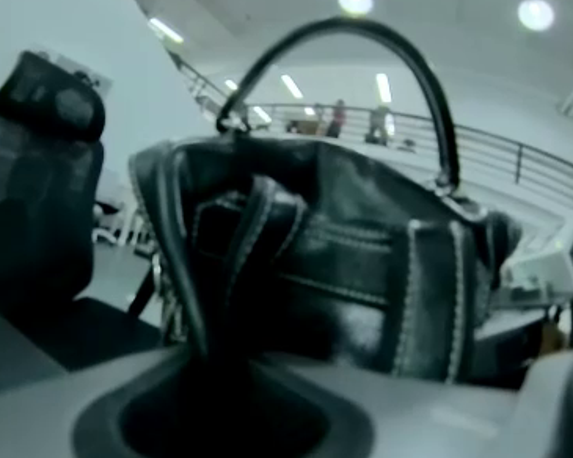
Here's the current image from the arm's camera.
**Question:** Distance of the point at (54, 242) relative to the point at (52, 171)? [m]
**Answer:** 0.20

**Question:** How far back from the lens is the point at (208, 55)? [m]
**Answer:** 4.99

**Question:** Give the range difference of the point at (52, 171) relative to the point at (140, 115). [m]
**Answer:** -1.90

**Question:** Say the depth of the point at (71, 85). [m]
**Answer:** 0.39

